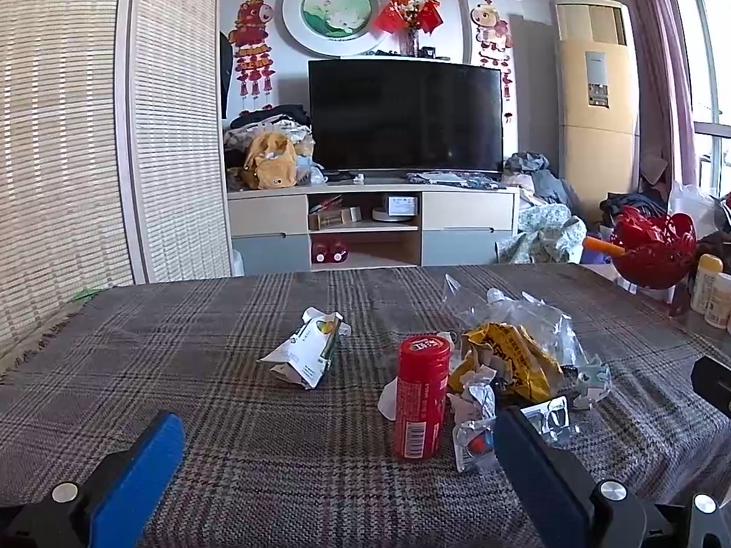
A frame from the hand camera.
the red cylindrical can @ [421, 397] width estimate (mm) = 35
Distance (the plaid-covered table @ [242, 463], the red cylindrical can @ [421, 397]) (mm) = 139
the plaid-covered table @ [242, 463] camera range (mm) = 257
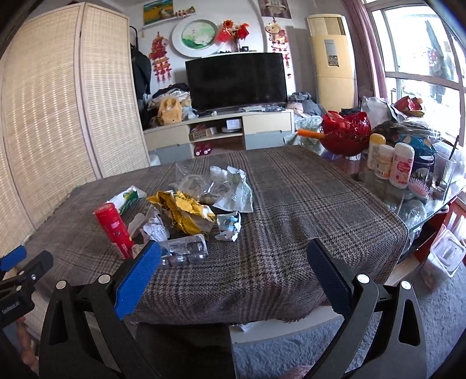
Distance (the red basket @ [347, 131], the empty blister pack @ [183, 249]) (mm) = 530
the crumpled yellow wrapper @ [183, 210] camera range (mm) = 234
